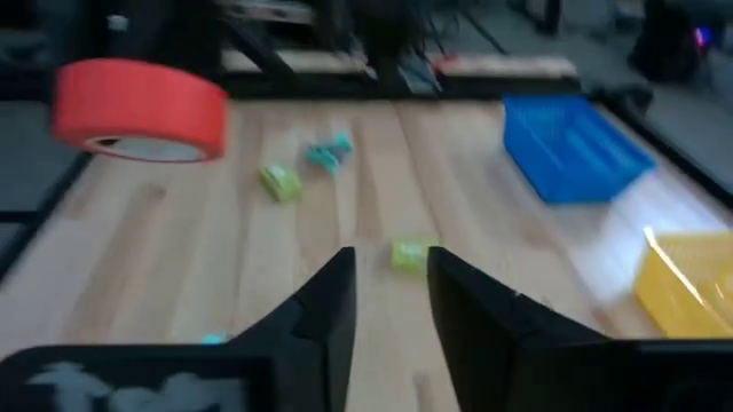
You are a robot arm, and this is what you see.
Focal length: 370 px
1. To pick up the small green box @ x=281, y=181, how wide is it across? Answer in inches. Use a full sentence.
The real-world width of the small green box @ x=281, y=181 is close to 1.3 in.
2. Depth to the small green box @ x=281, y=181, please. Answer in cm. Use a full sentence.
From where the picture was taken, the small green box @ x=281, y=181 is about 39.2 cm away.
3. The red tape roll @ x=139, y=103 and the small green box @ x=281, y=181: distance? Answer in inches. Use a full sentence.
The distance of the red tape roll @ x=139, y=103 from the small green box @ x=281, y=181 is about 10.5 in.
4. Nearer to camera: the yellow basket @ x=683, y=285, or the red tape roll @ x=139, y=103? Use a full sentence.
In the depth comparison of the yellow basket @ x=683, y=285 and the red tape roll @ x=139, y=103, the closer one is the red tape roll.
